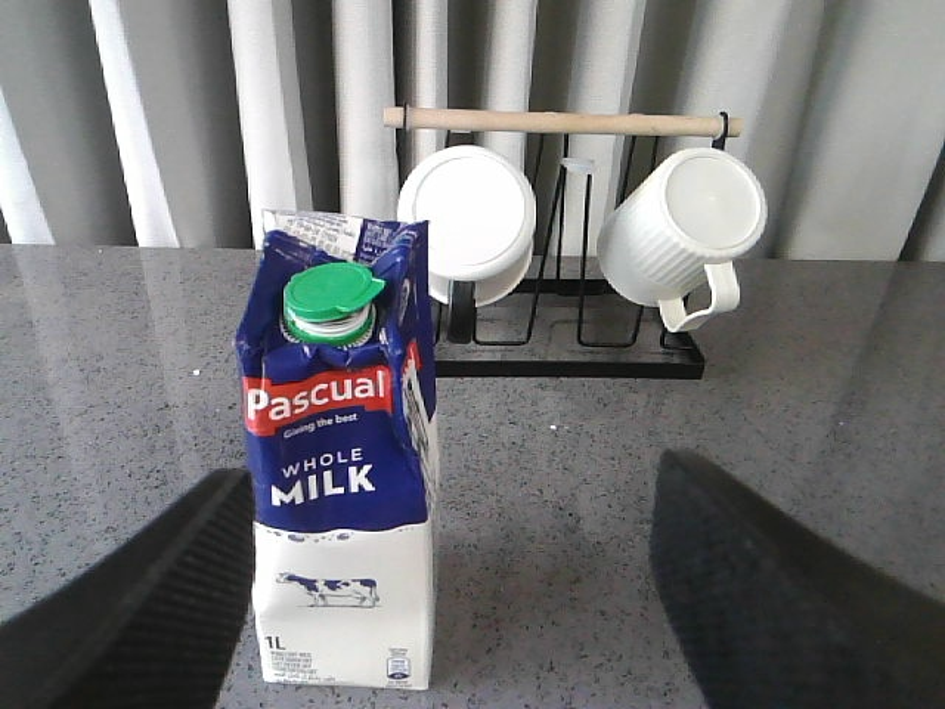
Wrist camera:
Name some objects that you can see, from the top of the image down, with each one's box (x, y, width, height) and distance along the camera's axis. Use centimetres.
- wooden stick: [384, 106, 359, 31]; 48.6 cm
- black dish rack: [433, 134, 273, 246]; 59.8 cm
- white mug: [397, 145, 139, 161]; 44.1 cm
- white mug: [598, 148, 168, 184]; 43.9 cm
- blue white milk carton: [235, 213, 204, 477]; 24.0 cm

